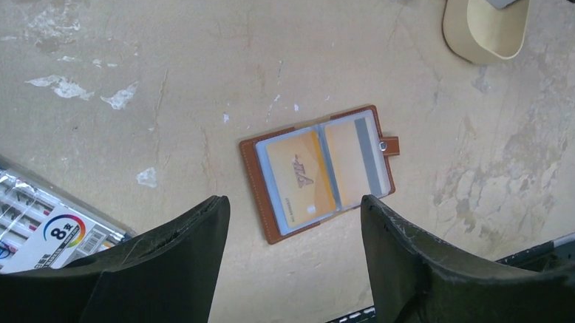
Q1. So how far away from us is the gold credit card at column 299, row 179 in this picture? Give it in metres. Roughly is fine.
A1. ~0.31 metres

